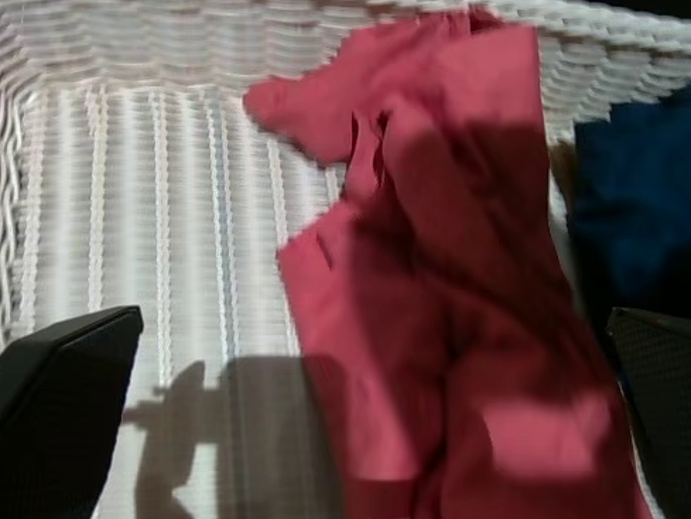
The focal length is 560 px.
What depth would a depth sensor at the camera report for the surface at (x=369, y=231)?
=> ~211 millimeters.
Would the surface at (x=115, y=210) be more than 300 millimeters from the camera in this shot? Yes or no?
=> No.
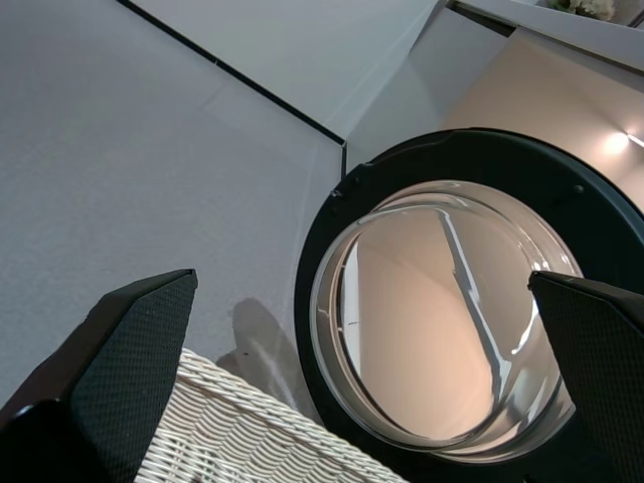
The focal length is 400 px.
What depth would a depth sensor at the camera report for the surface at (x=262, y=409)?
=> ~254 millimeters.
Would the surface at (x=372, y=106) be more than 700 millimeters from the camera in this shot? Yes or no?
=> Yes.
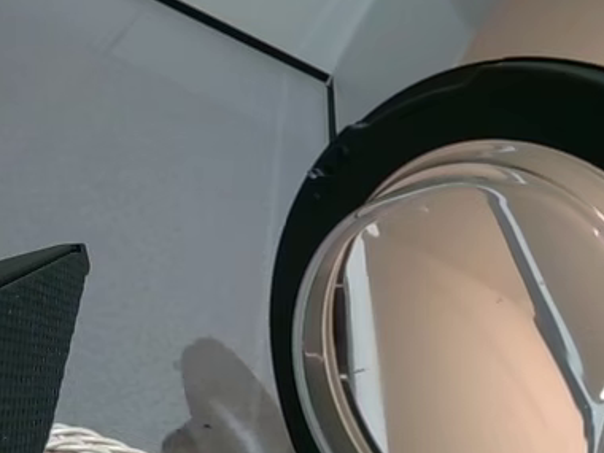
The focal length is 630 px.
What depth would a depth sensor at the camera report for the surface at (x=278, y=0)?
=> ~1723 millimeters.
Would the surface at (x=573, y=142) be more than 600 millimeters from the camera in this shot? Yes or no?
=> No.
